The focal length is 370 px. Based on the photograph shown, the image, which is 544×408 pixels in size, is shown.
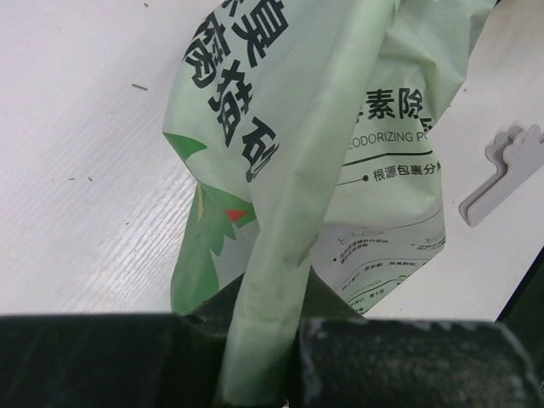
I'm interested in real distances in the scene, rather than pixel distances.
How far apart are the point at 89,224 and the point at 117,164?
0.153ft

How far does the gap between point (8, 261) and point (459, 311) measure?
0.345m

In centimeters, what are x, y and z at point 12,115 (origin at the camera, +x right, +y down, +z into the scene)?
(-17.7, -6.1, 26.5)

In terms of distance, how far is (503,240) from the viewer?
1.018ft

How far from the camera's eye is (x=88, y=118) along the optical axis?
27.1 centimetres

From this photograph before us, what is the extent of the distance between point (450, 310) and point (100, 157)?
0.302 meters

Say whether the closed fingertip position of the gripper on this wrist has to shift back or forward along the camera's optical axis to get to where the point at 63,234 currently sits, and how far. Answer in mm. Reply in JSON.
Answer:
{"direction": "forward", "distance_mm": 116}

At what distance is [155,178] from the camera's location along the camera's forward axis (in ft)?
0.903

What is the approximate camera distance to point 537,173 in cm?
31.8

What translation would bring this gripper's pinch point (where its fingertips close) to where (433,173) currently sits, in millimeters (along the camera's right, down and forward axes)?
(59, -31, -3)

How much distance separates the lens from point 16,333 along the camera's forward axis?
0.035m

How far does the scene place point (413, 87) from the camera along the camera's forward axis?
0.443 feet

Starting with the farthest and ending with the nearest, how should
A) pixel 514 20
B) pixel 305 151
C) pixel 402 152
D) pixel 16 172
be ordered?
pixel 514 20 > pixel 16 172 > pixel 402 152 > pixel 305 151

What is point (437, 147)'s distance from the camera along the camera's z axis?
12.03 inches

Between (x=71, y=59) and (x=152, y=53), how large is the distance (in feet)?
0.181

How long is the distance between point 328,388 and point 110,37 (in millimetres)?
306

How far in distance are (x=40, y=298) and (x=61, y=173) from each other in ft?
0.285

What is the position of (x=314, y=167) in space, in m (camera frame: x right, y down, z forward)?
(0.009, -0.007, 0.073)

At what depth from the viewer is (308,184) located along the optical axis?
0.241 feet

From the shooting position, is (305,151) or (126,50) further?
(126,50)

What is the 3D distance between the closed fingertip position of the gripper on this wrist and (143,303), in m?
0.165

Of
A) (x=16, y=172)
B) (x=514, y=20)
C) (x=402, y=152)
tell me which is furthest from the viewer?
(x=514, y=20)

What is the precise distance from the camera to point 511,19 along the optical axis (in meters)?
0.321

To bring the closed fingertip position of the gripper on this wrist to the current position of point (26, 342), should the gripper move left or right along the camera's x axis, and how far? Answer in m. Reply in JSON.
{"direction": "left", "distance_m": 0.029}

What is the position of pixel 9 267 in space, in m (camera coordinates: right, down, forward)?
(-0.176, 0.043, 0.260)

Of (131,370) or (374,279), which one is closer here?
(131,370)

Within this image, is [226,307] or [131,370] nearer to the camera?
[131,370]
